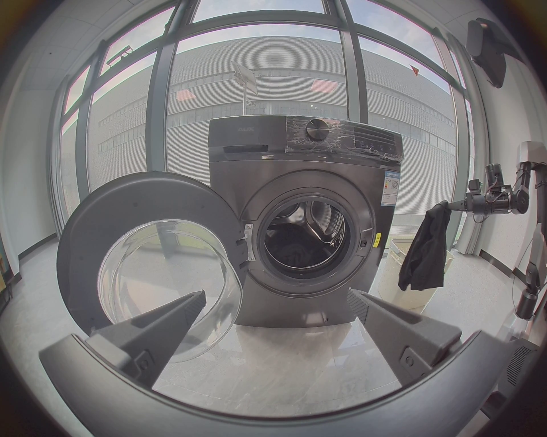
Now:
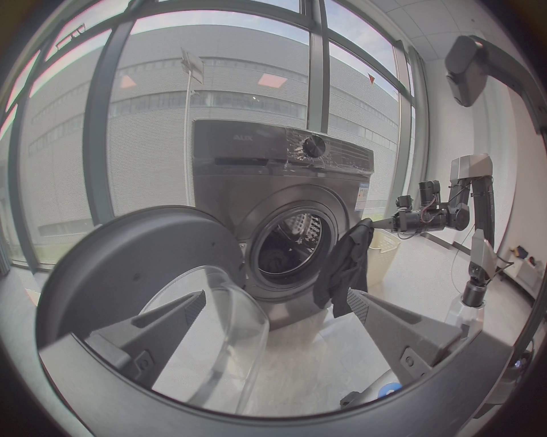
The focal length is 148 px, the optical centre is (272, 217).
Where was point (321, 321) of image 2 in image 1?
[339, 335]
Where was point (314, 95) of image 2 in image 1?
[351, 92]
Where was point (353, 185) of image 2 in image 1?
[376, 174]
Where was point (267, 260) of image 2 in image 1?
[285, 253]
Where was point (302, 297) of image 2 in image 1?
[318, 298]
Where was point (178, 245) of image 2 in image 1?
[168, 196]
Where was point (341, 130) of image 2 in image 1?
[385, 126]
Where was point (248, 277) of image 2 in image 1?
[255, 260]
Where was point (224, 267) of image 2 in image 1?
[216, 233]
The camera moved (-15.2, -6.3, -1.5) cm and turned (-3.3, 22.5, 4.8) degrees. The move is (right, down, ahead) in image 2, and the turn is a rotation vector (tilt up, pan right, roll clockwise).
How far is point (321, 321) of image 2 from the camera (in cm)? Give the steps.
Same point in image 1: (339, 335)
Lens distortion: too large to triangulate
Depth by eye ≈ 68.1 cm
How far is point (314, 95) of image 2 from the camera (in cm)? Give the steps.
Same point in image 1: (351, 92)
Lens distortion: too large to triangulate
Depth by eye ≈ 86.1 cm
